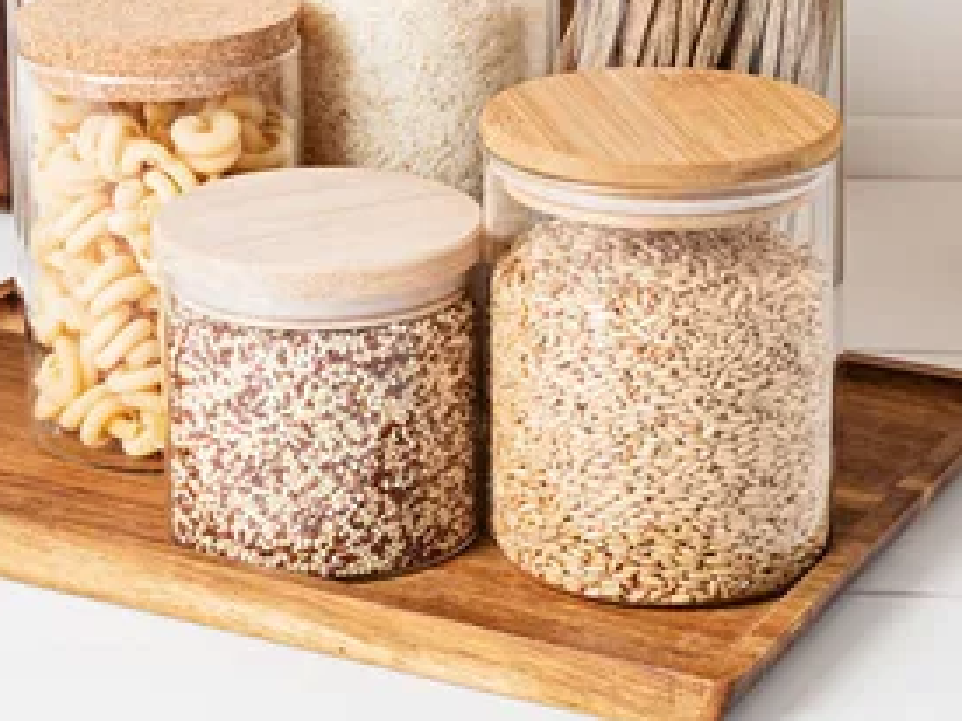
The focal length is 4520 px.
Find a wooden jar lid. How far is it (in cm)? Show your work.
Location: (659, 131)
Edges: (481, 127), (837, 131)
Span in pixels = √((837 - 481)² + (131 - 127)²) = 356 px
Physical span ≈ 9.9 cm
Distance from the camera = focal length · physical span / span in pixels = 4520 · 9.9 / 356 = 125.7 cm
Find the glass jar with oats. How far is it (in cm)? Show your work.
Location: (659, 330)
Edges: (659, 71), (666, 603)
Span in pixels = √((666 - 659)² + (603 - 71)²) = 532 px
Physical span ≈ 14.5 cm
Distance from the camera = focal length · physical span / span in pixels = 4520 · 14.5 / 532 = 123.2 cm
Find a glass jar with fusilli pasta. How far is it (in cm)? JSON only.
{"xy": [124, 166], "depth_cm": 132.3}
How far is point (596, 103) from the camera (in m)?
1.275
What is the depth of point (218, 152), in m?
1.318
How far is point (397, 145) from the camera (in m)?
1.345
